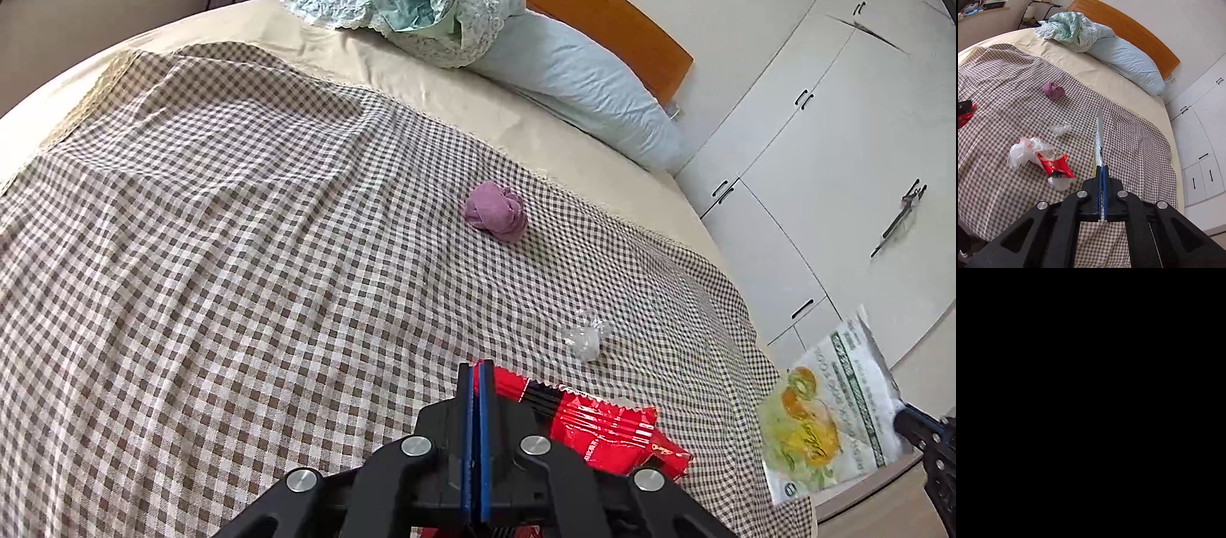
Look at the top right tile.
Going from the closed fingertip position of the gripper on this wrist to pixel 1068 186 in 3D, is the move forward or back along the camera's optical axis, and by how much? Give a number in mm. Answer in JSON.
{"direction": "forward", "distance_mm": 203}

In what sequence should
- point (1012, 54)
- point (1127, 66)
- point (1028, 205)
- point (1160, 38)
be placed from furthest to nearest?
point (1160, 38) > point (1127, 66) > point (1012, 54) > point (1028, 205)

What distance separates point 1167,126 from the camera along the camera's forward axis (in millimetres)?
980

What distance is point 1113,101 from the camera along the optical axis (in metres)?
0.730

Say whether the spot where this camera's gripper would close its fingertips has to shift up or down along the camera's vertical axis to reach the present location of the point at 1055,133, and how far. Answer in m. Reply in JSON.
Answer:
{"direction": "up", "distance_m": 0.041}

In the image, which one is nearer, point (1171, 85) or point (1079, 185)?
point (1079, 185)

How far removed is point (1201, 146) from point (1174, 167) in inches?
28.33

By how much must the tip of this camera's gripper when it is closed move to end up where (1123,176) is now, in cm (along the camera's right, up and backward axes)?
(11.3, -13.0, -34.3)

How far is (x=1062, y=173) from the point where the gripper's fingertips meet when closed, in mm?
207

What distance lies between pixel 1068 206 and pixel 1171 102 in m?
2.288

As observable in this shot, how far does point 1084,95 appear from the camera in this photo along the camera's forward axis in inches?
24.58

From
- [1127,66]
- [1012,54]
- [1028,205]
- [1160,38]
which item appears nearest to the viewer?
[1028,205]

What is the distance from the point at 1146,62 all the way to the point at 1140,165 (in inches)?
40.74

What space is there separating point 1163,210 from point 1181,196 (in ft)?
2.699

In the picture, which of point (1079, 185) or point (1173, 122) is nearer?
point (1079, 185)

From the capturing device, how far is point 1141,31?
116.7 centimetres

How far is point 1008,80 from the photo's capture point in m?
0.408

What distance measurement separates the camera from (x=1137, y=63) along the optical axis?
99.0 centimetres

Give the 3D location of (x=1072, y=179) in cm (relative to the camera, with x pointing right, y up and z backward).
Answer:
(-6.1, -14.0, -36.9)

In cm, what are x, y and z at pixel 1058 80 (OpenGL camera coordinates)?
(-17.1, 26.9, -58.6)

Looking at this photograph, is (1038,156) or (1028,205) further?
(1038,156)

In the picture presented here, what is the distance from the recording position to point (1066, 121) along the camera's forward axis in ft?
1.590

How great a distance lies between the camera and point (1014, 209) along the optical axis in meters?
0.225

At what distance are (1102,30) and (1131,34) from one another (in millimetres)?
715

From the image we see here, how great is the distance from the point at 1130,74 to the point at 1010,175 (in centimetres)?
115.8

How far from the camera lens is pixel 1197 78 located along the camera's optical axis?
1375mm

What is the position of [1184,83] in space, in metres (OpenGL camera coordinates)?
(1.484, 0.841, -1.525)
